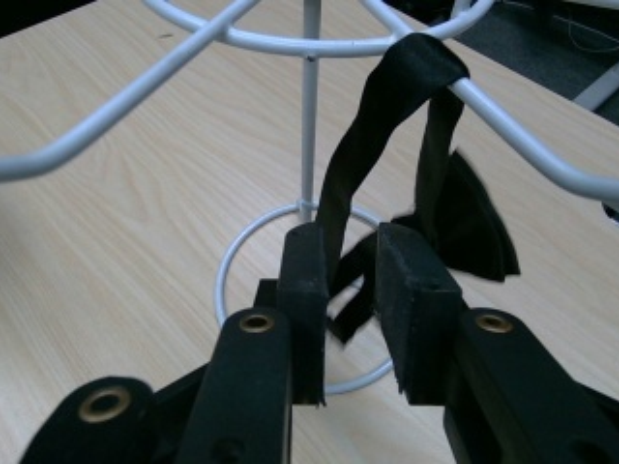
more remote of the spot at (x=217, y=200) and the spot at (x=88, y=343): the spot at (x=217, y=200)
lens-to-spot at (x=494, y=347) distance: 0.065m
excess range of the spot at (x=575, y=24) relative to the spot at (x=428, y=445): 1.335m
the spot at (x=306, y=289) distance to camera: 0.077m
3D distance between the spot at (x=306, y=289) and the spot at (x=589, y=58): 1.811m
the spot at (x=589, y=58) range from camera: 1.462m
